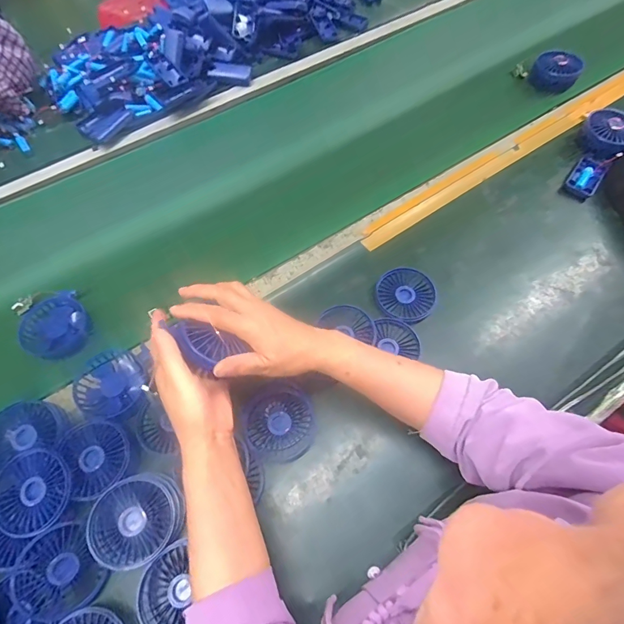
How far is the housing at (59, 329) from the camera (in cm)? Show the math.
Opposite edges: (18, 325), (91, 325)
Real span ≈ 10.7 cm
Span in the image = 91 - 18 = 73 px
Focal length ≈ 390 px
Distance = focal length · real span / span in the image = 390 · 10.7 / 73 = 57.2 cm
